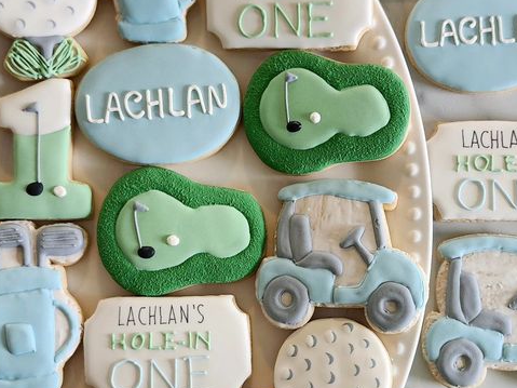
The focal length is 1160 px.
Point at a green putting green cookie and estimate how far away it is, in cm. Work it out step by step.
Pixel: (324, 112)
Edge pixels: (244, 112), (408, 112)
Apparent size = 408 - 244 = 164 px
Real size ≈ 8.2 cm
Depth = focal length * real size / apparent size = 1160 * 8.2 / 164 = 58.0 cm
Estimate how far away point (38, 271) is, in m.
0.575
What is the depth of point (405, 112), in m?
0.582
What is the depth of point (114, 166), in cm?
59.5
